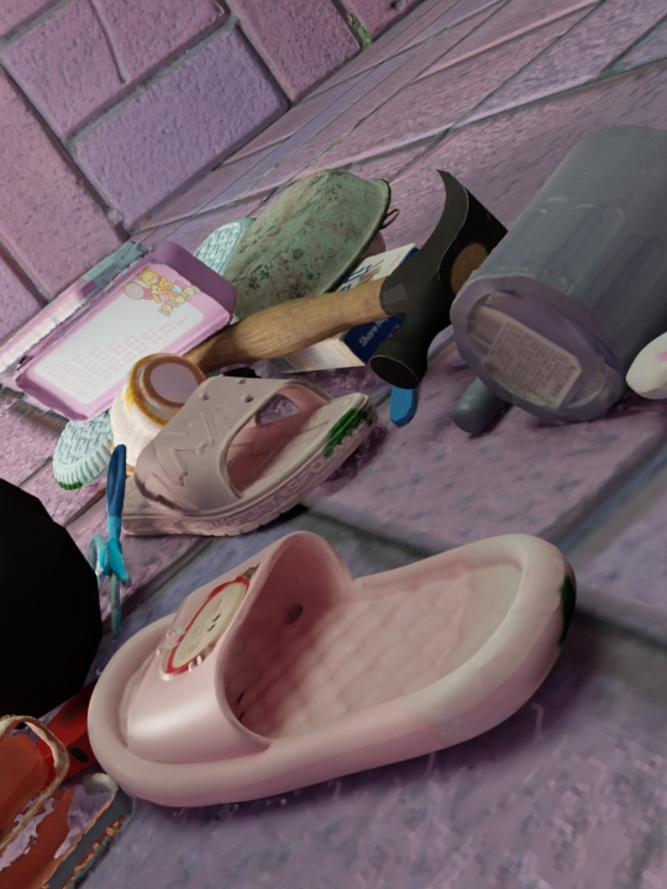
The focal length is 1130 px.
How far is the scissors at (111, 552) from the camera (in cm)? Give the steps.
Opposite edges: (114, 446), (118, 633)
True size parallel to the image plane ≈ 10.7 cm
Size in the image = √((118 − 114)² + (633 − 446)²) = 187 px
Depth = focal length × true size / size in the image = 1130 × 10.7 / 187 = 64.7 cm
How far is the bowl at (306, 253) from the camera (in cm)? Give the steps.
Opposite edges: (371, 178), (238, 319)
True size parallel to the image plane ≈ 14.2 cm
Size in the image = √((371 − 238)² + (319 − 178)²) = 194 px
Depth = focal length × true size / size in the image = 1130 × 14.2 / 194 = 82.7 cm
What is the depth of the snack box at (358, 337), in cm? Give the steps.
Opposite edges: (413, 243), (296, 373)
True size parallel to the image plane ≈ 11.8 cm
Size in the image = √((413 − 296)² + (373 − 243)²) = 175 px
Depth = focal length × true size / size in the image = 1130 × 11.8 / 175 = 76.2 cm
